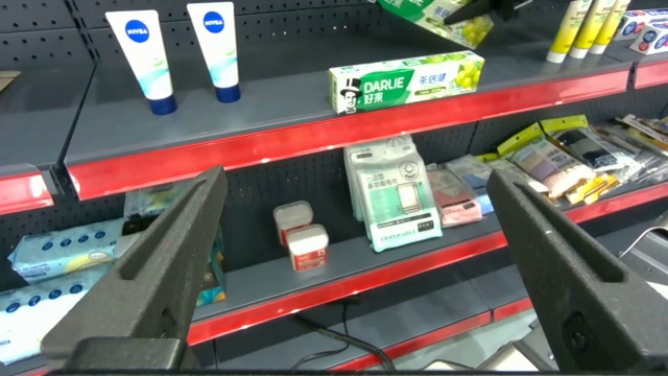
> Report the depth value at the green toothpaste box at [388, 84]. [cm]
45.7 cm.
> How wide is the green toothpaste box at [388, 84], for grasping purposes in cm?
5.7 cm.
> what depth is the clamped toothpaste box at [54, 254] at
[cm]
69.6 cm.
